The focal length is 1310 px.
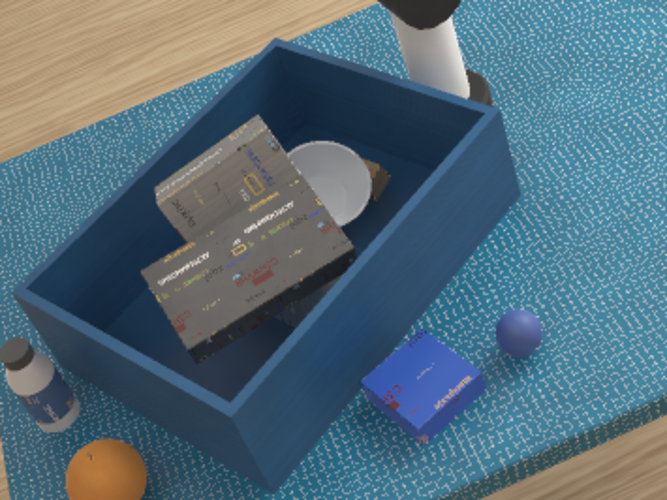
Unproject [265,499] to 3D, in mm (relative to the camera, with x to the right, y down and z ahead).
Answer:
(-60, 220, 1174)

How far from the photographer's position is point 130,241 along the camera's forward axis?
53.09 inches

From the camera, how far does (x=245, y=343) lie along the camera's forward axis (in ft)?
4.265

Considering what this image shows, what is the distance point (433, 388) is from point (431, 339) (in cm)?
5.5

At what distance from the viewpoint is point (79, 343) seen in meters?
1.234

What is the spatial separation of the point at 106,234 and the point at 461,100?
0.378 meters

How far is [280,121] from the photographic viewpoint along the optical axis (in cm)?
146.4

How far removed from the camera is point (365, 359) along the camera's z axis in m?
1.216

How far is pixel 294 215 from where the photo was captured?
120.5cm

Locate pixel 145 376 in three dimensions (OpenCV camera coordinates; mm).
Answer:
(-166, 112, 1171)

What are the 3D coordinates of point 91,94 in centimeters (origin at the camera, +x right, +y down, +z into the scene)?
(-53.6, -34.3, 289.8)

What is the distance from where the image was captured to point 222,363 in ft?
4.232

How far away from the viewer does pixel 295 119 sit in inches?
58.38

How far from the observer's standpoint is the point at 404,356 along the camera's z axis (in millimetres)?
1203
